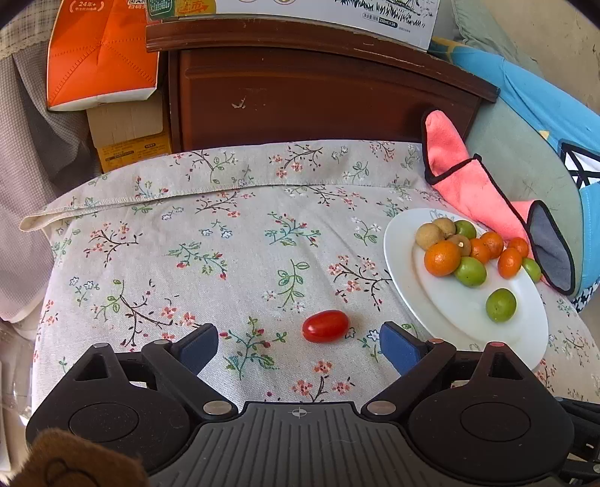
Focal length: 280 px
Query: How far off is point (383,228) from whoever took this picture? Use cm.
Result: 27.0 centimeters.
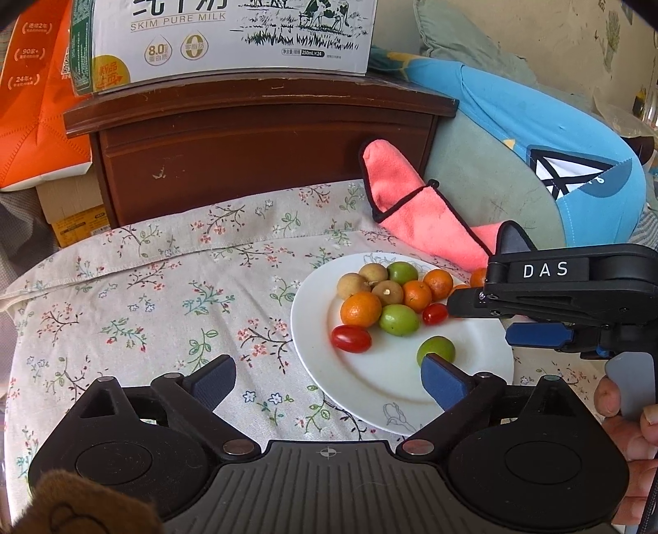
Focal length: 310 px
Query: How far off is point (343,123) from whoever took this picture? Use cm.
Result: 33.8 centimeters.
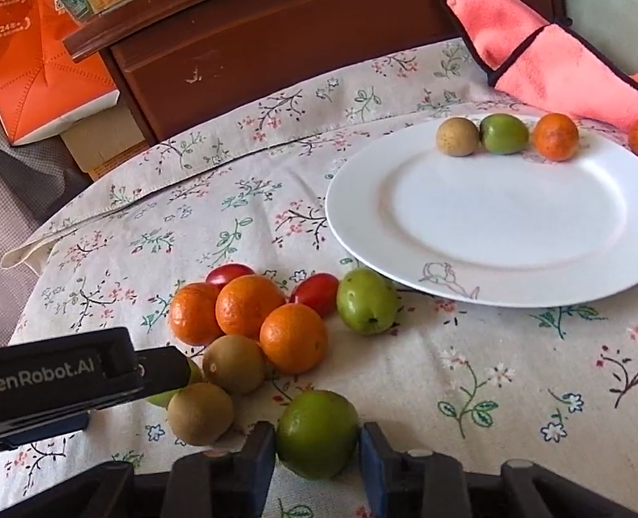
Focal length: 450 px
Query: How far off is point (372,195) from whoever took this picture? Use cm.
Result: 27.2 centimeters.
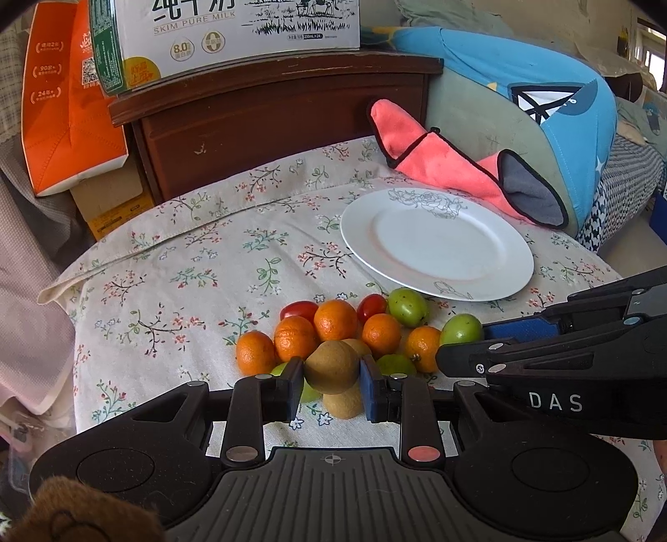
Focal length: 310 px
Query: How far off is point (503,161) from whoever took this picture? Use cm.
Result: 38.0 centimeters.
